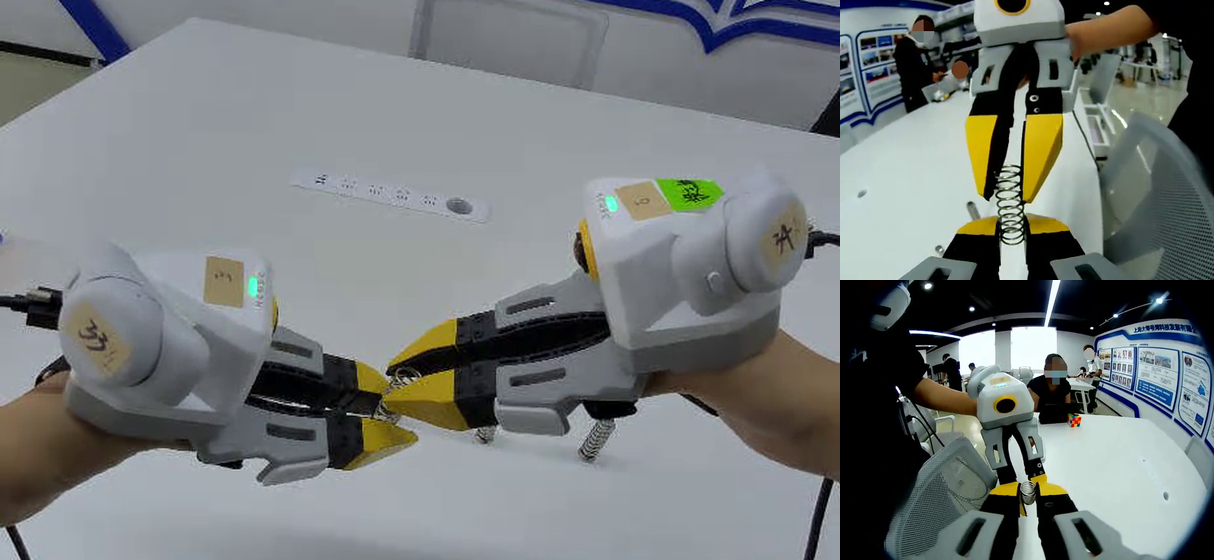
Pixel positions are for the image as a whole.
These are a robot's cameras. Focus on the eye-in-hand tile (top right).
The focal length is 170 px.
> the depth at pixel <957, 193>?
13.7 in.
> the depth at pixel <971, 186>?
14.4 in.
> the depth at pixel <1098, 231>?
9.6 in.
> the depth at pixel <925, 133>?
26.8 in.
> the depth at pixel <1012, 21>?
4.6 in.
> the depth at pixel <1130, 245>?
8.4 in.
